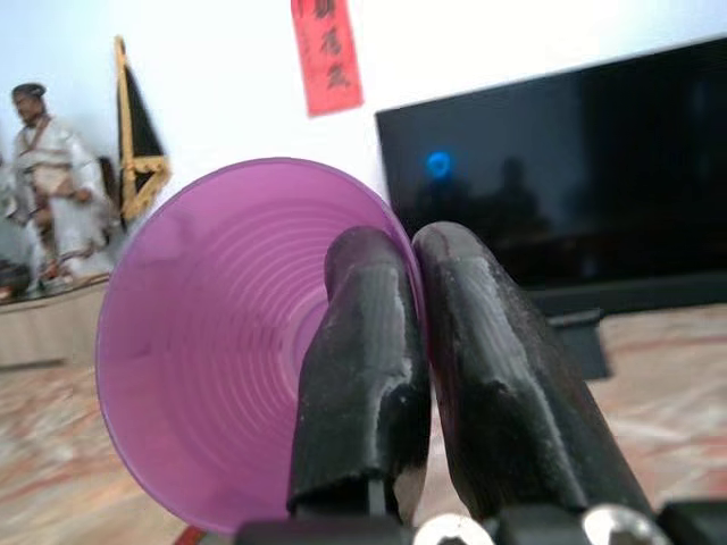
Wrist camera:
Could you check if the purple cup near (216, 341) is closer to the camera than 5.5 centimeters? (Y/N)
N
depth from camera for the point at (175, 298)
11.8 centimeters
How far from the point at (341, 82) is the purple cup near (216, 341)?
153.9 centimeters
Is it the point at (141, 468) or the point at (709, 391) that's farther from the camera?
The point at (709, 391)
